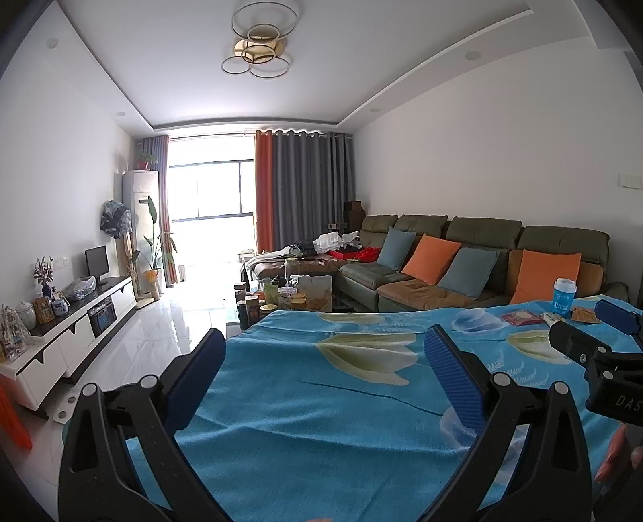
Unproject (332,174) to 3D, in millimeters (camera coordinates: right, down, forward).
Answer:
(103, -1331, 3816)

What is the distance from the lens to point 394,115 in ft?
8.920

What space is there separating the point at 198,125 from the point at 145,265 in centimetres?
204.1

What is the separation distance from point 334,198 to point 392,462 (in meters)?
3.906

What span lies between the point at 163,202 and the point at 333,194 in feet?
8.669

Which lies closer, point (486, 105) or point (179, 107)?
point (486, 105)

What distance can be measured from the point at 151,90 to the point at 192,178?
1.889m

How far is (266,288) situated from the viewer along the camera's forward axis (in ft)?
4.079

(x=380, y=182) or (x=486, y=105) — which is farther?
(x=380, y=182)

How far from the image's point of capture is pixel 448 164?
6.670 ft

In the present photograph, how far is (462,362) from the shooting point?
2.87 inches

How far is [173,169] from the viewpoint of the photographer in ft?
10.613

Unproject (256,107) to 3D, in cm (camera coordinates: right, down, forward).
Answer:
(-88.8, -193.8, 266.0)

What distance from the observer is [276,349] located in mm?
321

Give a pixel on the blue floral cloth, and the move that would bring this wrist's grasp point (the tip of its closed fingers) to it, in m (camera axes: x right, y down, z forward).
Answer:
[321, 401], offset (-0.004, 0.121, 0.105)

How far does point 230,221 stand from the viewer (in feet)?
12.399

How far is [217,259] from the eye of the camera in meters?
3.795

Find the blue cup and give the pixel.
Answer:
(564,296)

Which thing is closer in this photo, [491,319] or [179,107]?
[491,319]
